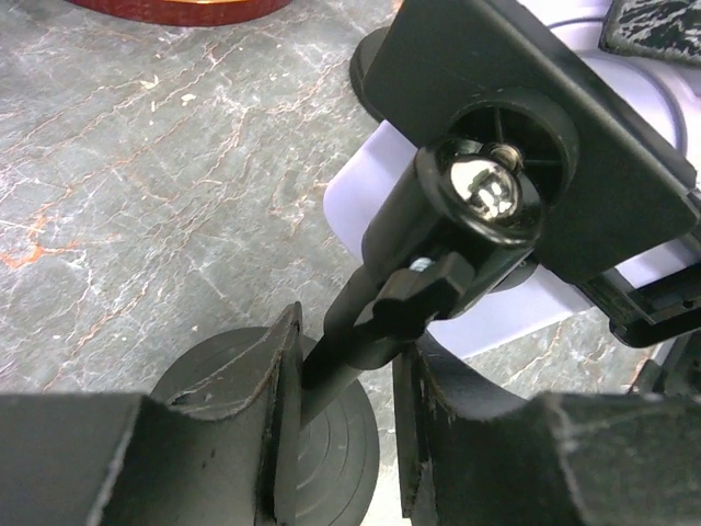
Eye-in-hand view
Which sits closer to the camera, the point at (256,60) or the phone at (375,187), in this frame?
Answer: phone at (375,187)
Which sits closer to the camera, the point at (485,217) or the point at (37,141), in this frame?
Answer: point at (485,217)
Which sits closer to the camera, the point at (61,208) or the point at (4,374), in this frame?
Answer: point at (4,374)
Which sits closer to the camera, the point at (671,349) or the point at (141,88), in this frame?
Answer: point at (141,88)
Calculate the distance from the point at (485,217) to the phone at (375,187). Measure in m. Leave out the unit.
Answer: 0.063
What's the spatial distance between the point at (37,141) and the point at (61,208)? Measure in m. Leave out the unit.
Answer: 0.044
